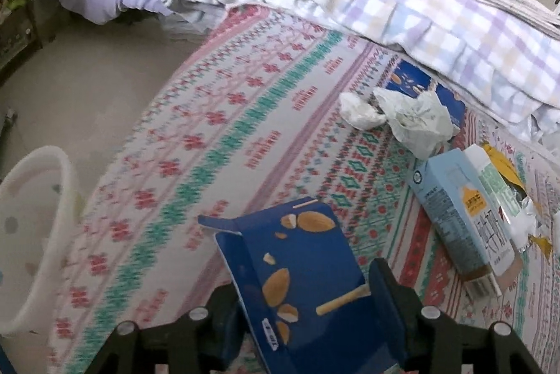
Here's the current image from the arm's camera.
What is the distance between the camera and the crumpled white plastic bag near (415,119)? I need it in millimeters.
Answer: 166 mm
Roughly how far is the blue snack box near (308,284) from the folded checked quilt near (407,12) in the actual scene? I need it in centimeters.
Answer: 28.8 cm
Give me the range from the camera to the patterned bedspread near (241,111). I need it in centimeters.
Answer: 19.5 cm
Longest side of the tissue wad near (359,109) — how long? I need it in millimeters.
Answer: 41 mm
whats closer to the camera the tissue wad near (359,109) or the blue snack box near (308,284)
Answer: the blue snack box
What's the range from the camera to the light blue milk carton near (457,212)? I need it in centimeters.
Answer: 16.1 cm
